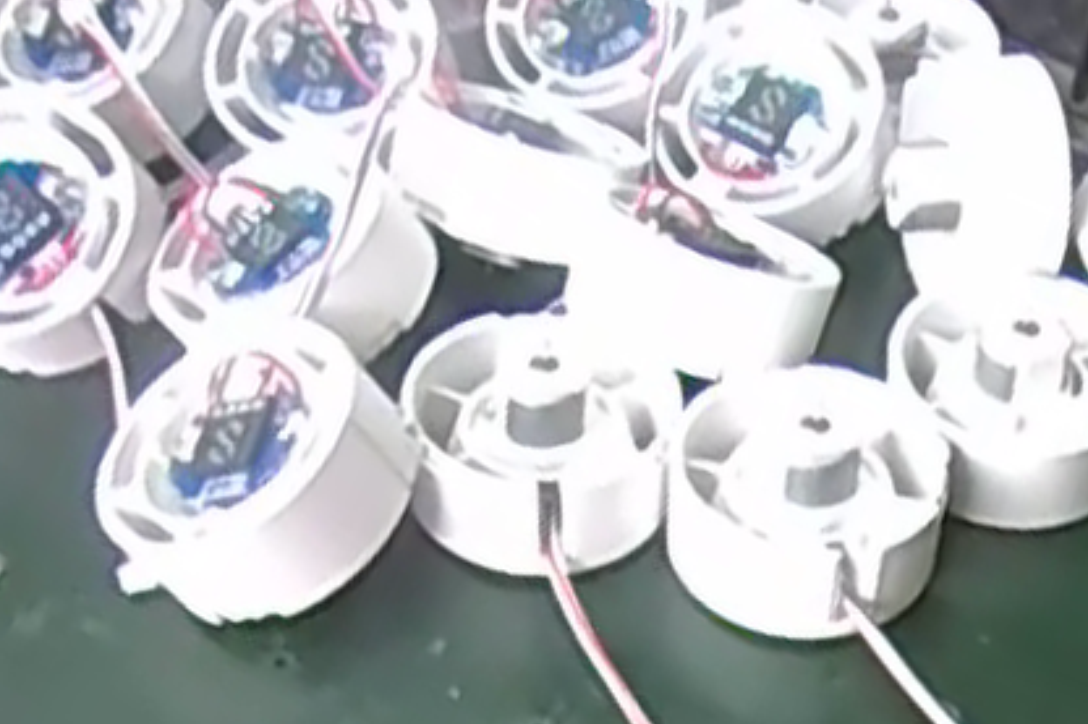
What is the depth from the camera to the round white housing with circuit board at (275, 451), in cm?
35.6
